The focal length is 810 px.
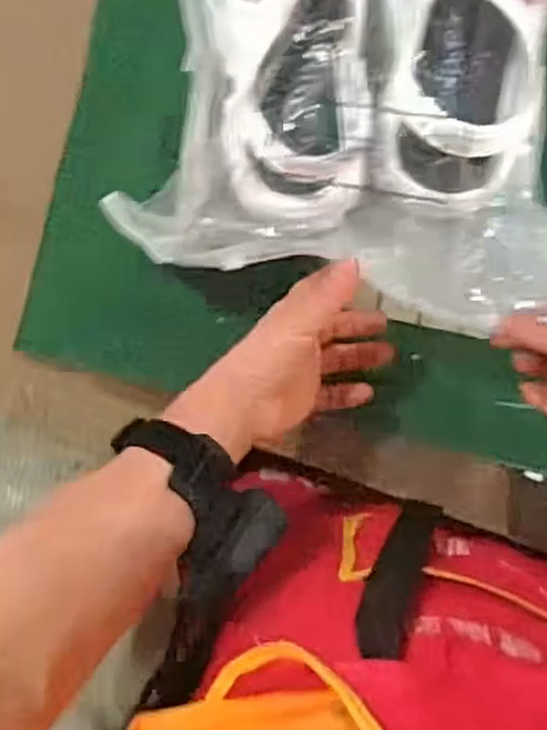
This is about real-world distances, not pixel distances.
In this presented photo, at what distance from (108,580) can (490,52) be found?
36.5 centimetres

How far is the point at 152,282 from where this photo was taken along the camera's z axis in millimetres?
605

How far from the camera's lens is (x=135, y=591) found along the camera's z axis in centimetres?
37.6

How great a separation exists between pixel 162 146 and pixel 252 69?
0.125 m

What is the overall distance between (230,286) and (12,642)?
0.326m

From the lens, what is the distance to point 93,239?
601 millimetres

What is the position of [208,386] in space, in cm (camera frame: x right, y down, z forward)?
(-3.7, 1.0, 44.9)

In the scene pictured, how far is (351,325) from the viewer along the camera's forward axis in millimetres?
553

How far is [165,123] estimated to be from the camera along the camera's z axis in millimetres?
591

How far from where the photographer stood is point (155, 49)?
58.5cm

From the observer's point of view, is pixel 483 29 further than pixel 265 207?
No

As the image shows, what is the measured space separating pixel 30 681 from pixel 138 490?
0.305 feet

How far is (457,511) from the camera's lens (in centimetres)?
61.3

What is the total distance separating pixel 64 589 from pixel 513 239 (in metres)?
0.343

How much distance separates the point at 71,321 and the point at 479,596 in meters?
0.340

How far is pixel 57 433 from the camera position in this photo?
0.574 metres

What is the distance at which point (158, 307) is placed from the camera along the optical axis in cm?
60.7

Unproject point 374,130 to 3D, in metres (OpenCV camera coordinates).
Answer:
(0.064, -0.151, 0.507)

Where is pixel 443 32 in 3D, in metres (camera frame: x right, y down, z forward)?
(0.103, -0.201, 0.473)
